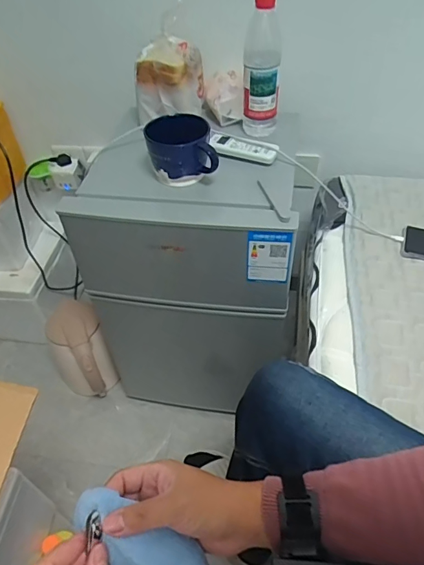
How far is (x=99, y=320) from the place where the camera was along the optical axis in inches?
41.85

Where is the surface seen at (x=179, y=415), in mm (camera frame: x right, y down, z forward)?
(-83, 339, 1100)

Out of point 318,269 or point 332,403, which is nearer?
point 332,403

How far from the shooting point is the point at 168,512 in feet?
1.251

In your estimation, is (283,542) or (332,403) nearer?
(283,542)

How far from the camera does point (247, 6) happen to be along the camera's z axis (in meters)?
0.709

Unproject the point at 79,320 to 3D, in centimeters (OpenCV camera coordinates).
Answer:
(-32.5, 9.5, 106.0)

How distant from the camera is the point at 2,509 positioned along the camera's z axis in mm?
601

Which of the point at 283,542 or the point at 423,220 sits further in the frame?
the point at 423,220

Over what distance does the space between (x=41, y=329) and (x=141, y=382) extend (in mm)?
331

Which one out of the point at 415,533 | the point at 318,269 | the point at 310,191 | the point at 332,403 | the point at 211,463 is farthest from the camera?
the point at 310,191

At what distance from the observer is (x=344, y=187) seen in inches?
35.51

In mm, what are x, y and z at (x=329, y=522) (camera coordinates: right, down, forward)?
(103, 211, 379)

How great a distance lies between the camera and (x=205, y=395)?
1.165 m

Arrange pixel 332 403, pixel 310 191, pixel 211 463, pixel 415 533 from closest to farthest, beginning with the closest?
pixel 415 533, pixel 332 403, pixel 211 463, pixel 310 191

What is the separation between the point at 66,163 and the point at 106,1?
15.44 inches

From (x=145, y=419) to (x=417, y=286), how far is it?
0.725m

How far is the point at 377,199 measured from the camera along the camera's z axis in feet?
2.874

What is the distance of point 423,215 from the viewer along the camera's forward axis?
2.790 feet

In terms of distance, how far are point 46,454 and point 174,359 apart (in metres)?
0.386

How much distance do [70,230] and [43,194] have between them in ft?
1.764

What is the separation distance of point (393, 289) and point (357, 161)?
1.618ft

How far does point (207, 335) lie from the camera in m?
1.124
